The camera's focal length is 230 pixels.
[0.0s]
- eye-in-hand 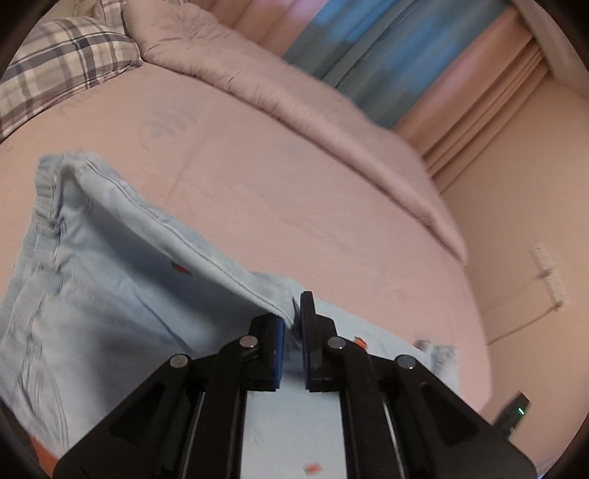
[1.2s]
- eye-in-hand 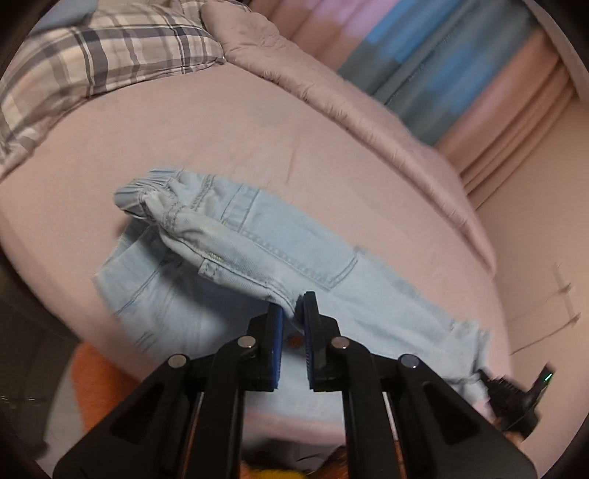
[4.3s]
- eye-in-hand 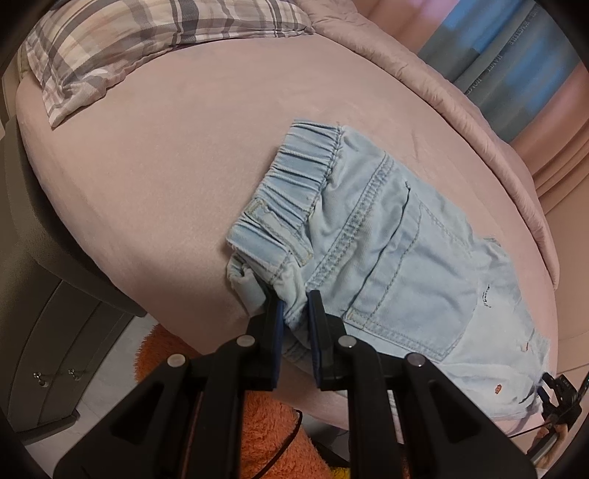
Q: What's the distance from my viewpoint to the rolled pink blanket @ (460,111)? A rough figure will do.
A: 470 mm
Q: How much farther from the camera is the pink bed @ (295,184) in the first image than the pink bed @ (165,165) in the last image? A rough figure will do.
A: 293 mm
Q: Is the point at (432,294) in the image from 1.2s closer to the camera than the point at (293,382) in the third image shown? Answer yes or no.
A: No
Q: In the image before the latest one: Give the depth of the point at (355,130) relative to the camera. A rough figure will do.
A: 646 mm
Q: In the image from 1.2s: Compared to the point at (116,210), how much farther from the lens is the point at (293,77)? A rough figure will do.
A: 432 mm
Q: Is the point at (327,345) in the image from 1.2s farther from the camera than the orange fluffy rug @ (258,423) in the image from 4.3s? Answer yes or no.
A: No
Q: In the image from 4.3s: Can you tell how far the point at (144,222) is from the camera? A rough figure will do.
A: 107 mm
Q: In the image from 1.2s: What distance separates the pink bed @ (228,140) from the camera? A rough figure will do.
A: 313 mm
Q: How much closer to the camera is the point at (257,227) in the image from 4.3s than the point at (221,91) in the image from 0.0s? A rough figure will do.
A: 405 mm
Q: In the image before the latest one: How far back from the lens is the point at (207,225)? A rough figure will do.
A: 120 mm
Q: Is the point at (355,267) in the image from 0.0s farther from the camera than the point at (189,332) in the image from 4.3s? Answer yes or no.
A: Yes
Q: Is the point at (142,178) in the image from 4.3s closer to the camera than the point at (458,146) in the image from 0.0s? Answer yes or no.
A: Yes
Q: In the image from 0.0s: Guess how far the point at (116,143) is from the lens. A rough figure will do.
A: 230 mm
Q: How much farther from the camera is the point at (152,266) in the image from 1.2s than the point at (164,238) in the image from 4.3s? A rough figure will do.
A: 36 mm
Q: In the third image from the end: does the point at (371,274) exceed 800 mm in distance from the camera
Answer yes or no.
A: No
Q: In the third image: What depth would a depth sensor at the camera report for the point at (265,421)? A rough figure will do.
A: 150 mm
